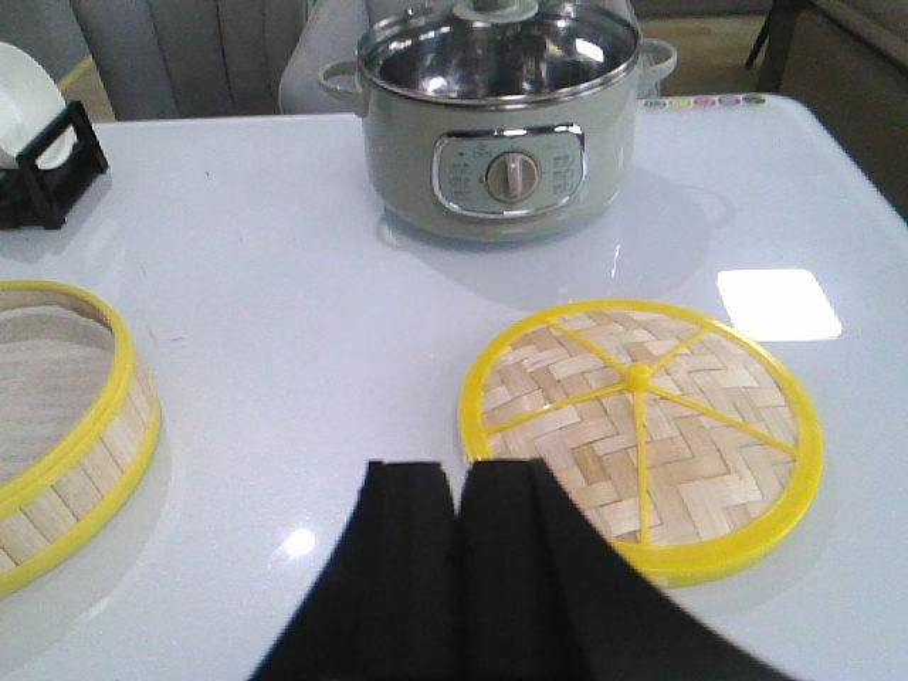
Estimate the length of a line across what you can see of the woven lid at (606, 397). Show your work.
True span ~ 21.5 cm
Edge pixels: (505, 330), (795, 522)
Span in the image = sqrt((795 - 505)**2 + (522 - 330)**2) = 348 px
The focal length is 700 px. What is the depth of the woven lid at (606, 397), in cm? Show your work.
Distance from the camera = focal length * true span / span in the image = 700 * 21.5 / 348 = 43.2 cm
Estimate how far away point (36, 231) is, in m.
0.668
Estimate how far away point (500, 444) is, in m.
0.422
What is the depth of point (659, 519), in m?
0.378
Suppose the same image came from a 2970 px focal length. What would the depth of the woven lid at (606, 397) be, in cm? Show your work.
Distance from the camera = focal length * true span / span in the image = 2970 * 21.5 / 348 = 183.5 cm
